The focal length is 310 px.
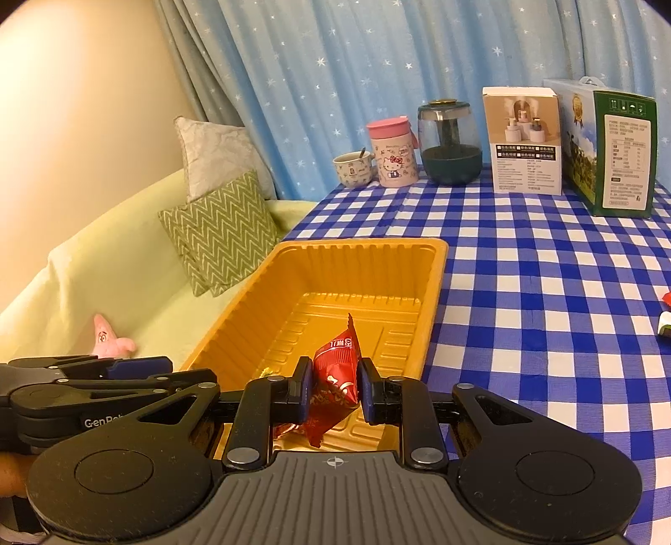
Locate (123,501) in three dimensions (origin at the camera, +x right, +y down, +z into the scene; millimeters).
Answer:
(-37, 37, 36)

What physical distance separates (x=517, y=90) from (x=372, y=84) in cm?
52.5

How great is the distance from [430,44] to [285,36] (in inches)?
21.34

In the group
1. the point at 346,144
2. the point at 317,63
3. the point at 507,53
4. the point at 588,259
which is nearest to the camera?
the point at 588,259

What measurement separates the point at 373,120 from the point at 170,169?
3.198ft

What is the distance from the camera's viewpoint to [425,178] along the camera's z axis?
617mm

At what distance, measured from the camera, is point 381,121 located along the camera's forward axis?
1.927 ft

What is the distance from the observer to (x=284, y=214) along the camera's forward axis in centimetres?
123.3

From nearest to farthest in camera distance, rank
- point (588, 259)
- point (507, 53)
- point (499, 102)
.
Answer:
1. point (588, 259)
2. point (499, 102)
3. point (507, 53)

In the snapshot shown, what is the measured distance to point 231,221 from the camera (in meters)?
1.113

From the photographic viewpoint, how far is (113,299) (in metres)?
1.007

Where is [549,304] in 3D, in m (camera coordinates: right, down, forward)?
(0.227, 0.016, 0.276)

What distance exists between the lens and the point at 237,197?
1113 mm

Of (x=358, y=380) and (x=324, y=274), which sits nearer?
(x=358, y=380)

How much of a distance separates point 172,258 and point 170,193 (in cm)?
27.0

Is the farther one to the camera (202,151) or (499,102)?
(202,151)

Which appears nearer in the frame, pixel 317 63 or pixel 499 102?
pixel 499 102

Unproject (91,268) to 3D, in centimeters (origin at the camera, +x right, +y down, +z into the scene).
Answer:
(-91.6, -8.2, 92.3)

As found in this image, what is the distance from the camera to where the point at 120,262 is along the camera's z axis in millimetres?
1008

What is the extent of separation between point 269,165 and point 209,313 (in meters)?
0.689

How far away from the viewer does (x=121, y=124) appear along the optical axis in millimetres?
1021

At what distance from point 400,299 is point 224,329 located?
0.639 feet

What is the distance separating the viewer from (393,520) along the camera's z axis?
0.132 ft
